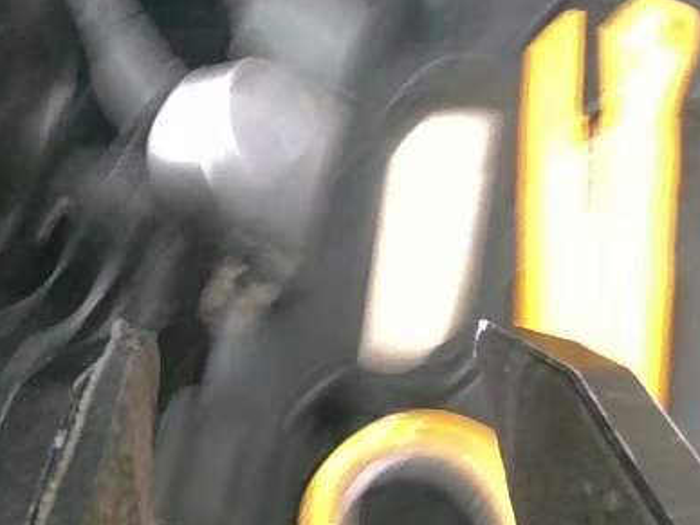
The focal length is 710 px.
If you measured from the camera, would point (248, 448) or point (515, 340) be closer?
point (515, 340)
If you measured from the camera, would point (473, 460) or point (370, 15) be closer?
point (473, 460)
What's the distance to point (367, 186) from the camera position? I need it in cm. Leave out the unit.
20.1
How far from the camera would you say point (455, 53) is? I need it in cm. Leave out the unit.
21.0
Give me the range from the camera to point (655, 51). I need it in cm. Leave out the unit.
18.9
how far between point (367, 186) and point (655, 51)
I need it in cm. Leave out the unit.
8.1
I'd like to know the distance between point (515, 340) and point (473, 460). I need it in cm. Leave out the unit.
7.0
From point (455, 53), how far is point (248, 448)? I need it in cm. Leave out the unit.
12.6
